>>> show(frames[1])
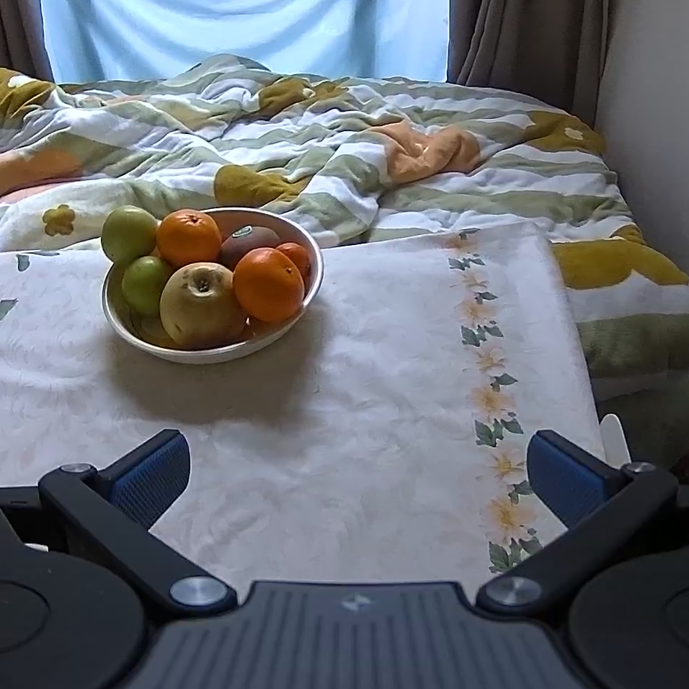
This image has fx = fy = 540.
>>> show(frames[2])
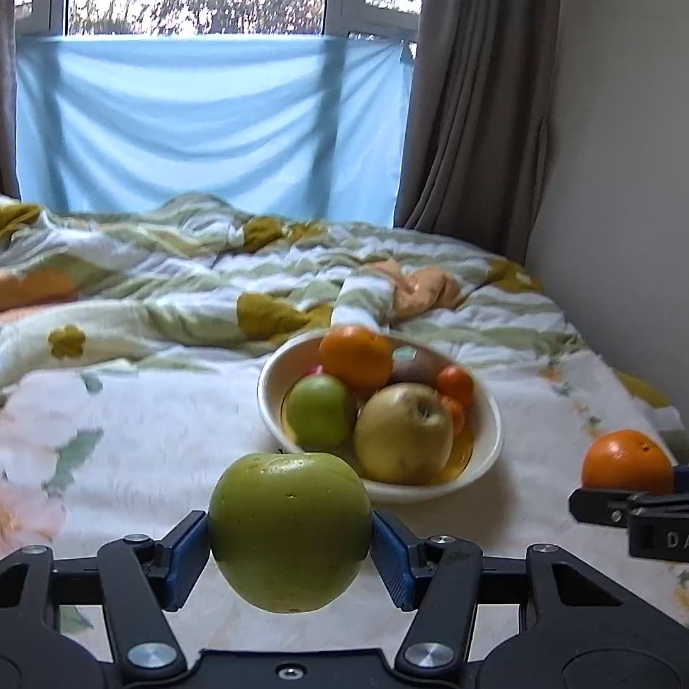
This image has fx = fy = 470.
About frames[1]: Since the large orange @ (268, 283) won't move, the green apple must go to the right in the image to meet it.
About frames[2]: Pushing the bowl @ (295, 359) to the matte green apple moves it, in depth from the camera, closer
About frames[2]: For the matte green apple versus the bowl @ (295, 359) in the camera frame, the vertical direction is down.
